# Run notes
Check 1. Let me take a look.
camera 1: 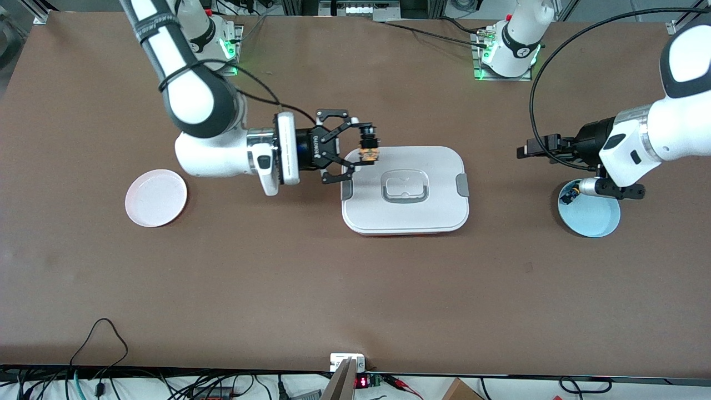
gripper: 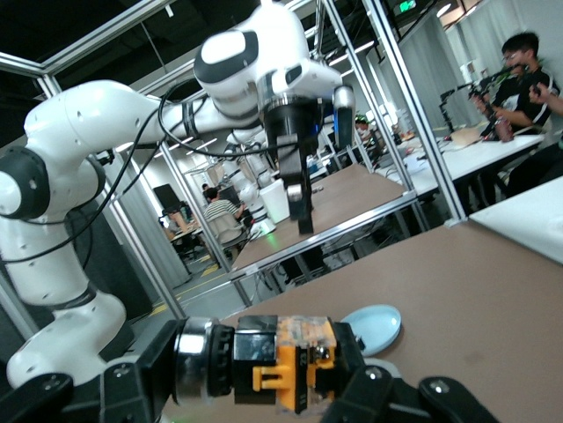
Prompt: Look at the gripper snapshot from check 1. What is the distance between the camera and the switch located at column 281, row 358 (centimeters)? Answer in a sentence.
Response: That's 13.2 cm.

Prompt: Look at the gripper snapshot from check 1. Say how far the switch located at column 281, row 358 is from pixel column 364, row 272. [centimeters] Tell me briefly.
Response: About 112.0 cm.

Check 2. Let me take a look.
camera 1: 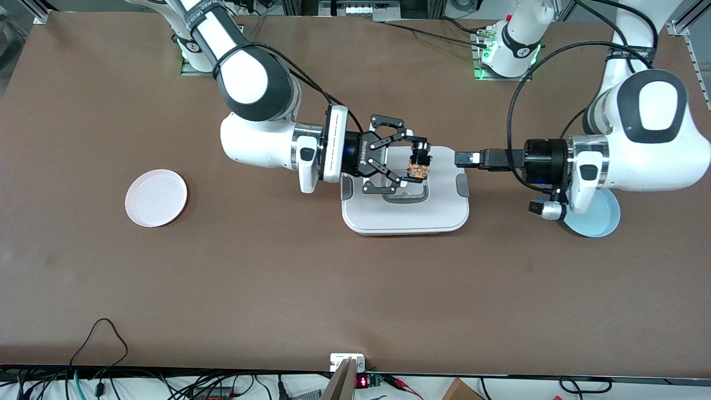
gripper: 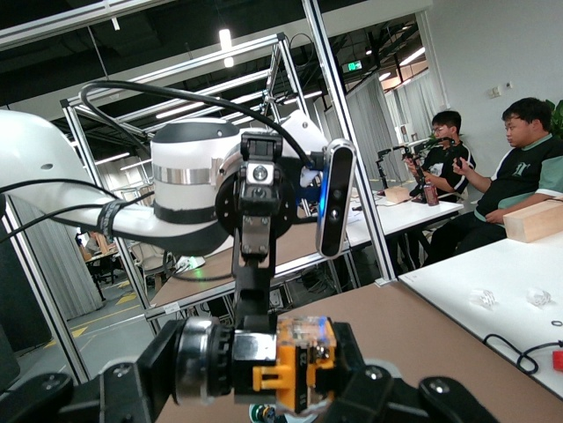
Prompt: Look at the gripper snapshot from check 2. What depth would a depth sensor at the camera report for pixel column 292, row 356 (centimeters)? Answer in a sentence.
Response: I'd estimate 13.0 cm.

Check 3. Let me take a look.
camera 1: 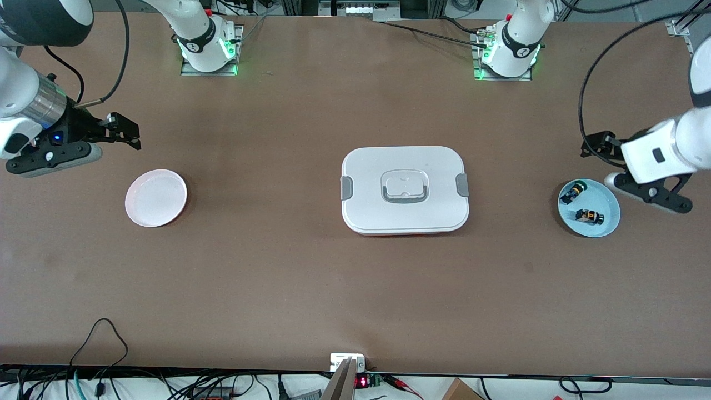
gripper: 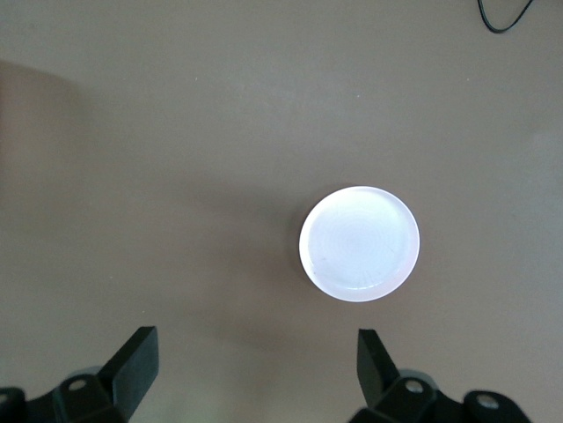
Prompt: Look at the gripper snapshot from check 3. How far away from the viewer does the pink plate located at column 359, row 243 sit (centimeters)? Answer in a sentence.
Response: Its depth is about 54.0 cm.

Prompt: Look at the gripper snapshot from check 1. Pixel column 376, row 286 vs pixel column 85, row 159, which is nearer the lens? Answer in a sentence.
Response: Pixel column 85, row 159 is closer.

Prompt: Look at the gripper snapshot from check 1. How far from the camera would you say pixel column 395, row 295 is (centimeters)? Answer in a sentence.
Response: It's 96.7 cm away.

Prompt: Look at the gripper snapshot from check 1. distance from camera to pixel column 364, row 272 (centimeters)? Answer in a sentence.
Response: Pixel column 364, row 272 sits about 120.3 cm away.

